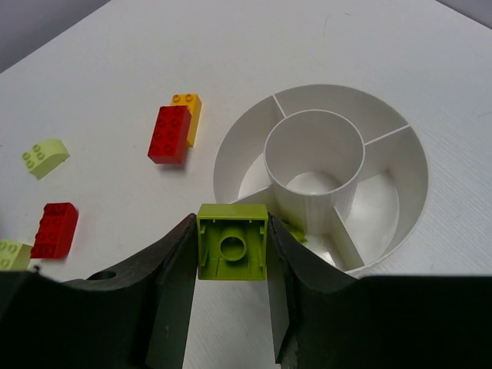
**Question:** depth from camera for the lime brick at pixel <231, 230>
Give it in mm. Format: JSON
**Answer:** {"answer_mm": 137}

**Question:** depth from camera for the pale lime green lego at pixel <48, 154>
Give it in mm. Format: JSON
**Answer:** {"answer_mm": 375}

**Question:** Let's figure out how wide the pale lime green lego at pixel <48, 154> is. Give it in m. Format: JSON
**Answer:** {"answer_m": 0.04}

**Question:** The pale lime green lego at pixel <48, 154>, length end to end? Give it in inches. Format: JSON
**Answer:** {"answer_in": 2}

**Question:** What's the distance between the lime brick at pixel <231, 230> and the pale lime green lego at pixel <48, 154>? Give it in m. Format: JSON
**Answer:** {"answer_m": 0.35}

